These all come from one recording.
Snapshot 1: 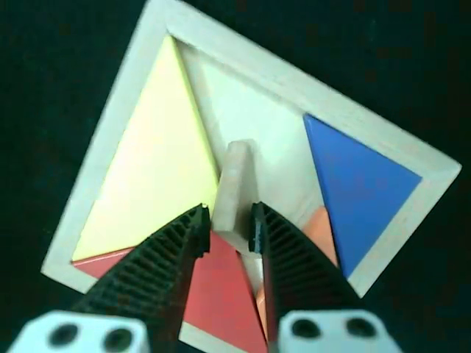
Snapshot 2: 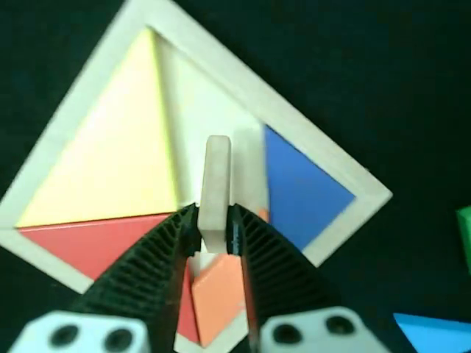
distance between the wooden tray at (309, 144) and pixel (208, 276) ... 3 inches
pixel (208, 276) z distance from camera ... 6 inches
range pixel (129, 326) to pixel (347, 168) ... 4 inches
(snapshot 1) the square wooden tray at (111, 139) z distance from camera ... 5 inches
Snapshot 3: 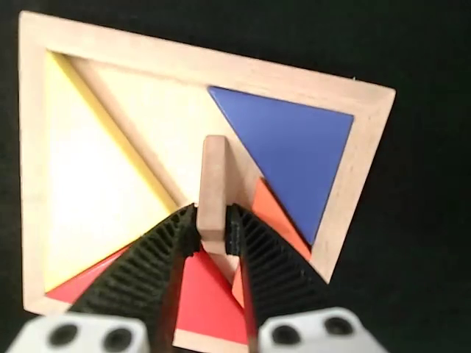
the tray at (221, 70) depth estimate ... 4 inches
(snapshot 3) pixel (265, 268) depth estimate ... 4 inches
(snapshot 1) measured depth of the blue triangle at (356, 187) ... 5 inches
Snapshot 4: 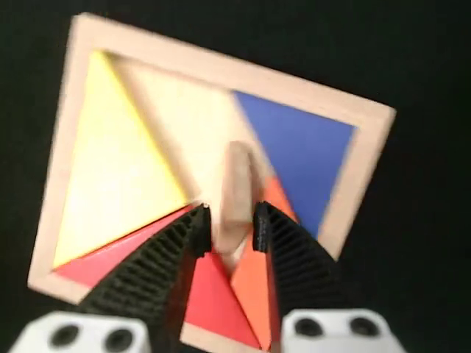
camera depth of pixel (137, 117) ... 5 inches
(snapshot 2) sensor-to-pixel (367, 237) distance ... 6 inches
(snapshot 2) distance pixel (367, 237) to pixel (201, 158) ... 3 inches
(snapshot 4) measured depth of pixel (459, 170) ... 5 inches
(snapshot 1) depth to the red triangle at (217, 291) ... 6 inches
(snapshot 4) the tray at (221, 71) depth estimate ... 5 inches
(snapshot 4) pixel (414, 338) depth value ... 6 inches
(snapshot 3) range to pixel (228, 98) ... 5 inches
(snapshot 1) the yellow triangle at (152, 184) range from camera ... 5 inches
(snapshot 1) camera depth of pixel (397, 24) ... 5 inches
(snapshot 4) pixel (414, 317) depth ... 6 inches
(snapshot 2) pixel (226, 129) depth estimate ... 5 inches
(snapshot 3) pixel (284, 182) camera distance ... 5 inches
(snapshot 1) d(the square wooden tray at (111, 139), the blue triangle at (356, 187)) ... 4 inches
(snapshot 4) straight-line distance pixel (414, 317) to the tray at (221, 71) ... 5 inches
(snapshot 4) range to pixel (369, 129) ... 5 inches
